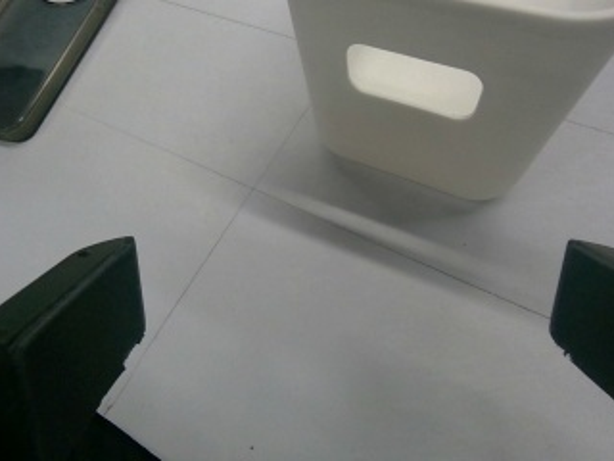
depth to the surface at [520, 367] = 14.8 cm
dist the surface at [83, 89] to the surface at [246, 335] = 17.0 cm
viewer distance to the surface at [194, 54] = 23.3 cm
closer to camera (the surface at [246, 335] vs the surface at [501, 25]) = the surface at [501, 25]
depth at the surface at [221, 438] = 14.8 cm
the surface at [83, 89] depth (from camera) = 23.1 cm
